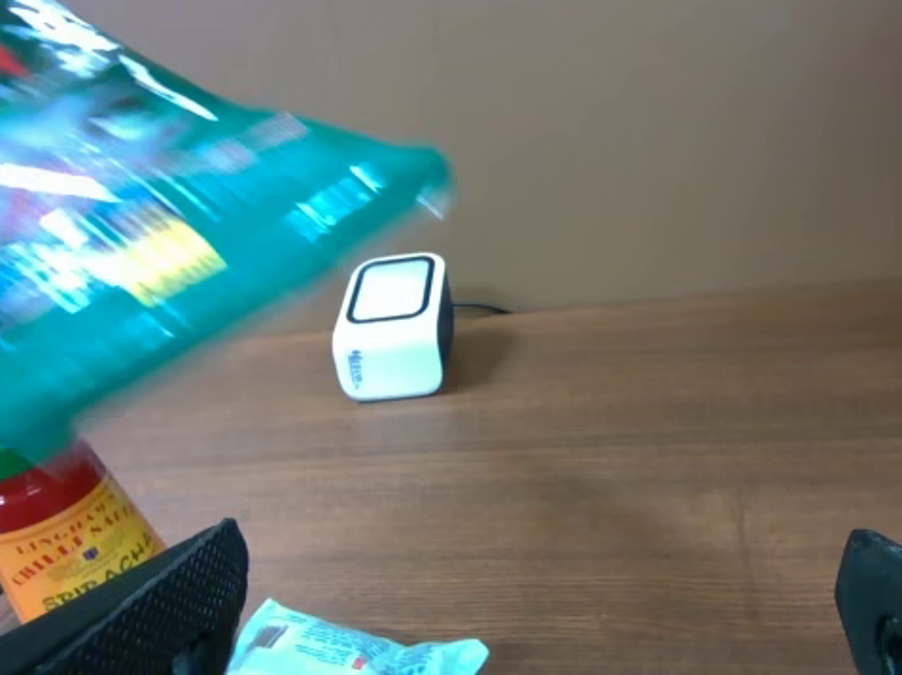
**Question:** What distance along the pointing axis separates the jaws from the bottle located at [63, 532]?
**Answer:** 10.9 cm.

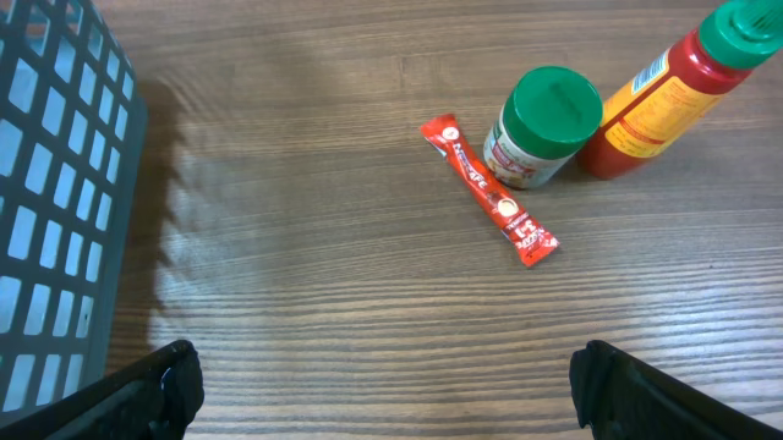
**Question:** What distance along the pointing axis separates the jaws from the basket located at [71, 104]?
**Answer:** 17.7 cm.

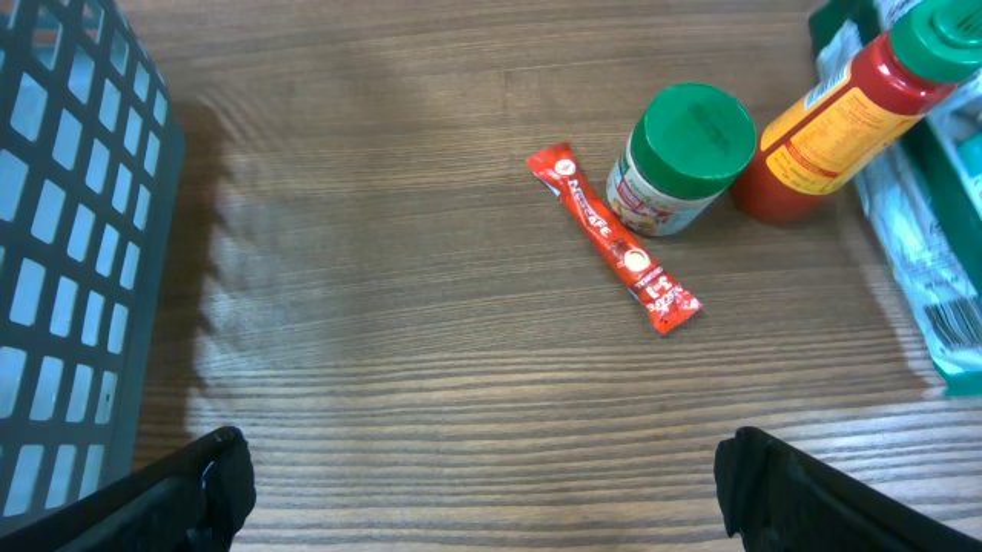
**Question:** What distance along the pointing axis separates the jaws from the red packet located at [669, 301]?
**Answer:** 21.4 cm.

